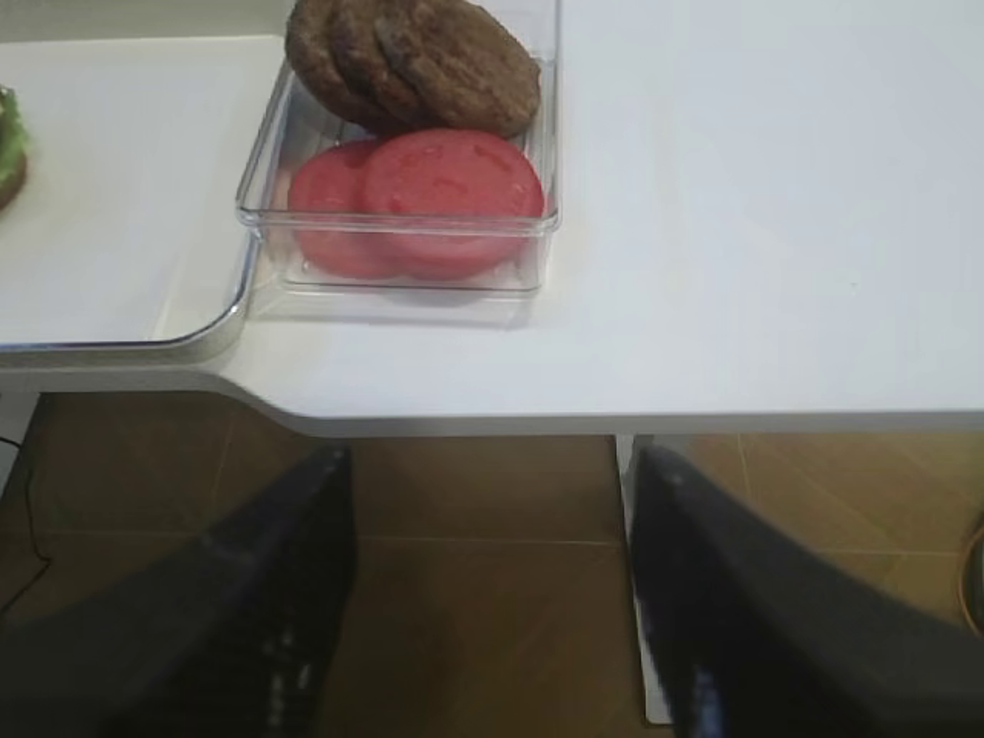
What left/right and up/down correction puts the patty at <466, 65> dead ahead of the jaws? 1.3cm to the left, then 6.0cm up.
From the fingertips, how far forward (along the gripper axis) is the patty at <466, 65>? 29.9cm.
